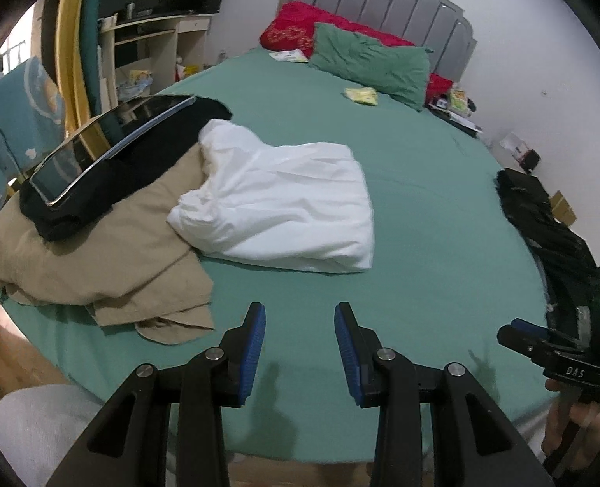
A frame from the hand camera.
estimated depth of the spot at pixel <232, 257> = 24.3 centimetres.
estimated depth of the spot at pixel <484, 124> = 150.7 centimetres.
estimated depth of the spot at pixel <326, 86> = 76.8 centimetres.
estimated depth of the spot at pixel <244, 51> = 139.7 centimetres.
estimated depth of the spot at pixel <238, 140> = 26.6 centimetres.
